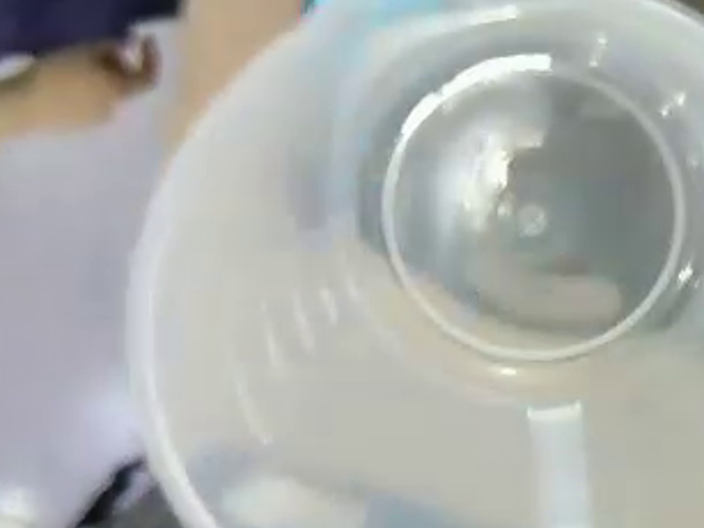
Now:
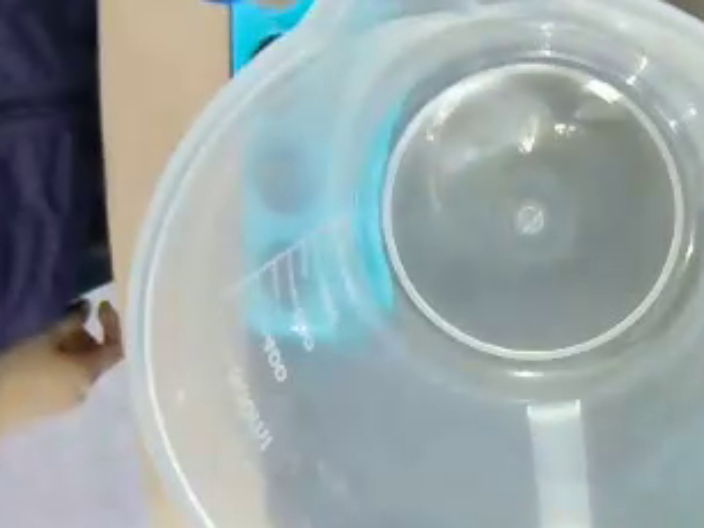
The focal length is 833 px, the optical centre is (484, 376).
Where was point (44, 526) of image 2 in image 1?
[27, 313]
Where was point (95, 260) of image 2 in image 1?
out of view
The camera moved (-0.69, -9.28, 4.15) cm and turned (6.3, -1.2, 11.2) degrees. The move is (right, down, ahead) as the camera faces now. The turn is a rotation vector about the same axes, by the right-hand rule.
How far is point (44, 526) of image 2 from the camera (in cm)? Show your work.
Match in image 1: (27, 313)
Lens distortion: too large to triangulate
Depth ~ 167.8 cm
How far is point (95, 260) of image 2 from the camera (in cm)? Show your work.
Match in image 1: out of view, so can't triangulate
Depth ~ 50.5 cm
